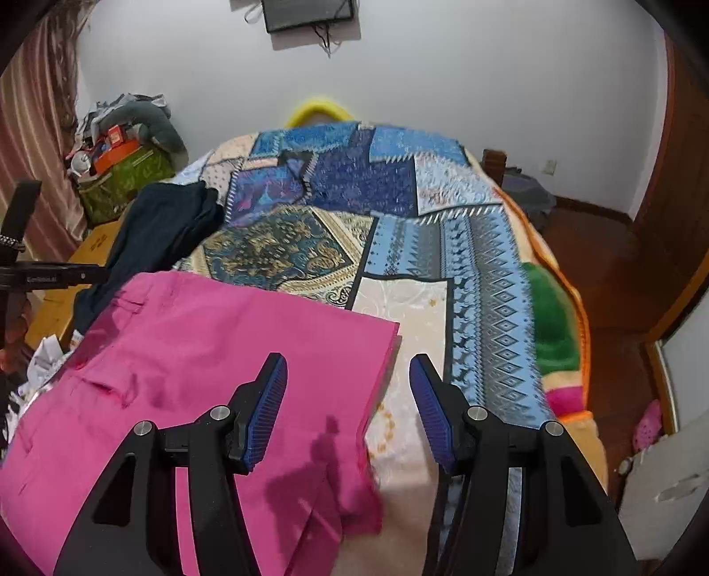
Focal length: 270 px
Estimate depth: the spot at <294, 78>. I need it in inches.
Approximately 40in
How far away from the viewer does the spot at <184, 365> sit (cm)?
Approximately 20cm
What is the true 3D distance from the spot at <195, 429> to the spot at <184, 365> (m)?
Approximately 0.17m
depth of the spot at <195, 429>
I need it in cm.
Approximately 6cm
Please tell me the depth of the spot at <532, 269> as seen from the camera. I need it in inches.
Approximately 10in
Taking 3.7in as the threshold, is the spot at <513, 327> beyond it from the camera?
Yes
